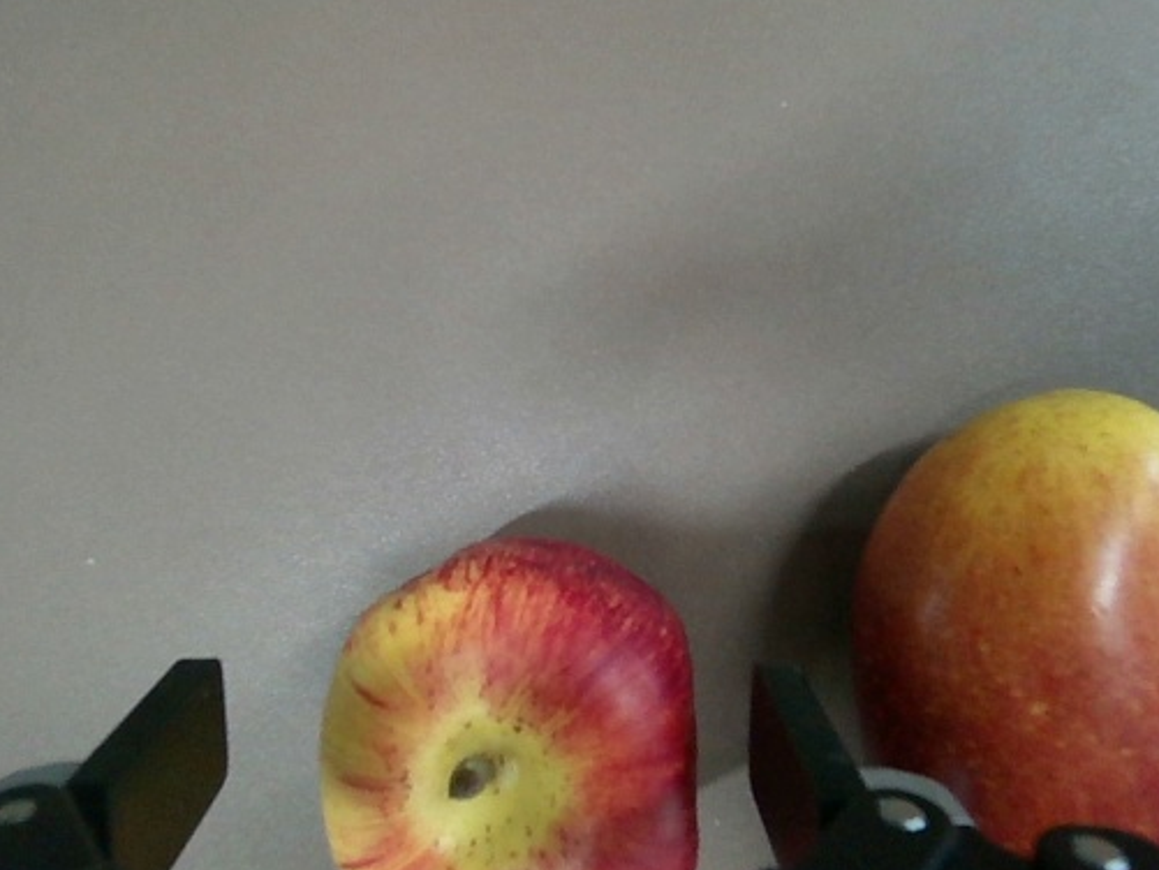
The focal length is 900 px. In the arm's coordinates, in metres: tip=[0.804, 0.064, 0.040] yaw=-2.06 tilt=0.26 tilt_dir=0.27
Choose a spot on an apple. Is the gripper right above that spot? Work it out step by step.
Apple: pixel (507, 727)
Going straight down, the gripper lands at: (487, 712)
Error right in the picture ≈ 0.009 m
Error up in the picture ≈ 0.005 m
Picture right, in the arm's axes = (cos(yaw), sin(yaw)) = (cos(-2.06), sin(-2.06)) = (-0.470, -0.883)
Picture up, in the arm's axes = (-sin(yaw), cos(yaw)) = (0.883, -0.470)
Move = error right × picture right + error up × picture up = 0.009 × (-0.470, -0.883) + 0.005 × (0.883, -0.470) = (0.000, -0.010) m
Target = tip + move = (0.804, 0.064) + (0.000, -0.010) = (0.804, 0.054) m
Length of the move = √(0.000² + (-0.010)²) = 0.010 m
Lined up (within 0.02 m)? 0.010 < 0.02, so yes
